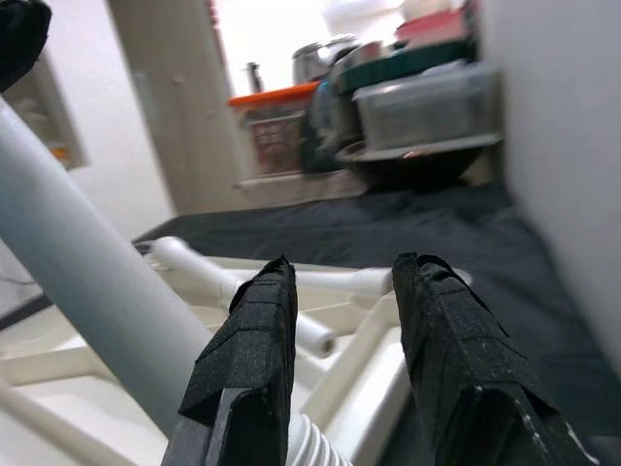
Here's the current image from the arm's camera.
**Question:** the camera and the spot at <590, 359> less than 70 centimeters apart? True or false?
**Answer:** True

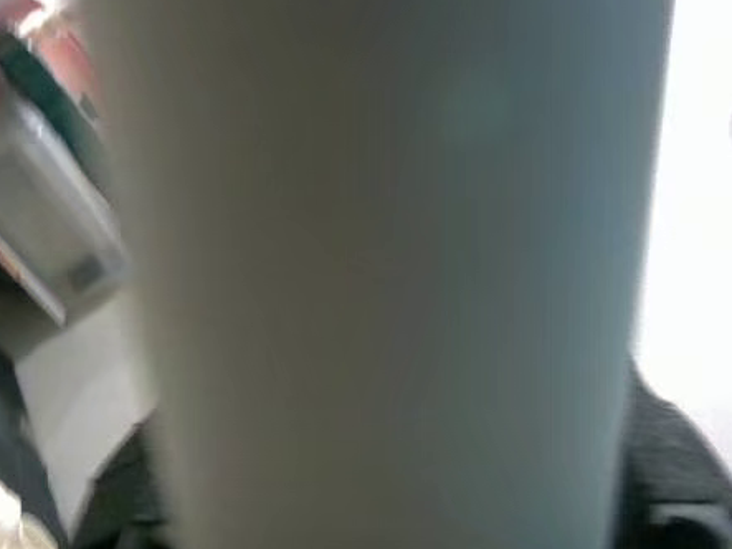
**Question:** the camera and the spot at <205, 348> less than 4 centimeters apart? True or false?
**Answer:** False

